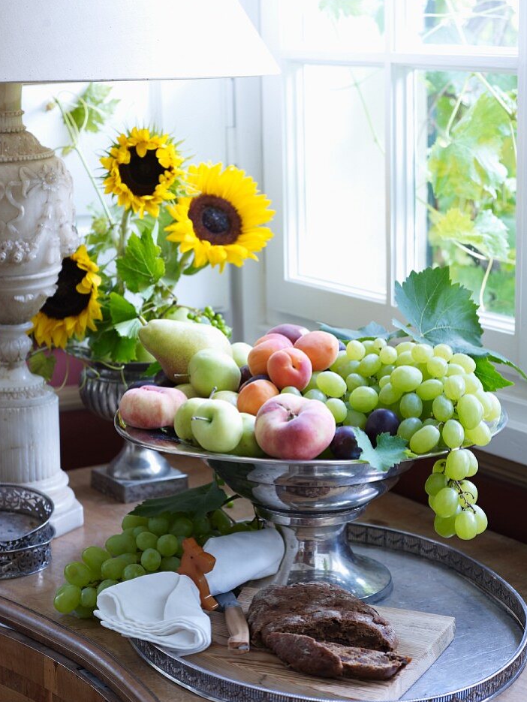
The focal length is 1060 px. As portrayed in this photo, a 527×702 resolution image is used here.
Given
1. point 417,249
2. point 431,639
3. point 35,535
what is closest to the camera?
point 431,639

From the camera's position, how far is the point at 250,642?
3.36 ft

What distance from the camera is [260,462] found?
0.98m

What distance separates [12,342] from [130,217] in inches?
11.1

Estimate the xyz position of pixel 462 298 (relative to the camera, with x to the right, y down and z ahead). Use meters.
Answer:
(0.22, -0.06, 1.17)

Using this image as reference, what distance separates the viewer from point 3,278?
1.23 m

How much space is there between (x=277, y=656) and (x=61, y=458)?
770 millimetres

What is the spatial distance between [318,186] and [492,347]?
0.47m

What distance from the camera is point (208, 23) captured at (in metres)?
1.13

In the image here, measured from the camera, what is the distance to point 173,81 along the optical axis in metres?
1.65

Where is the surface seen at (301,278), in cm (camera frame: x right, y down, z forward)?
(6, -12, 169)

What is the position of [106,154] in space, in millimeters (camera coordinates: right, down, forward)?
(-237, -297, 1598)

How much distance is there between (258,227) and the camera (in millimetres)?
1381

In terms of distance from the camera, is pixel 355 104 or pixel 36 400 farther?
pixel 355 104

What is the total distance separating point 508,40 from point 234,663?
32.5 inches

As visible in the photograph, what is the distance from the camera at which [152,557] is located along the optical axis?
3.73ft

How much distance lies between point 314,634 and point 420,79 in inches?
32.1

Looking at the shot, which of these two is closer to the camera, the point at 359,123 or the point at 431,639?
the point at 431,639

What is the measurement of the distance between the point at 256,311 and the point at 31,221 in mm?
621

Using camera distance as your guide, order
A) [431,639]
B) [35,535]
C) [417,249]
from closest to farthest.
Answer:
[431,639]
[35,535]
[417,249]

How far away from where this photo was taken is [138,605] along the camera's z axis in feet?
3.45

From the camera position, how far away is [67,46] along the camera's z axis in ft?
3.45
